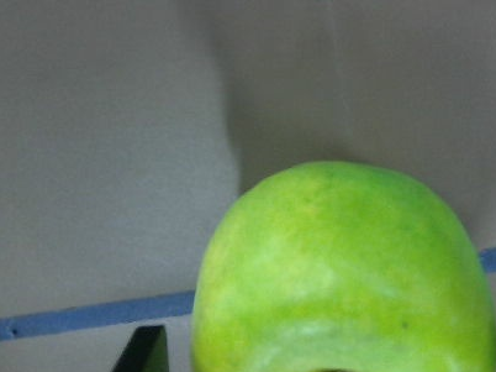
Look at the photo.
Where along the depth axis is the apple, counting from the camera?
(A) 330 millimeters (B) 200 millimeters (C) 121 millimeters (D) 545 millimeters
(C)
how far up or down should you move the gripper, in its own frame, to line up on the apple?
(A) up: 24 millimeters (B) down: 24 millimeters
(A)
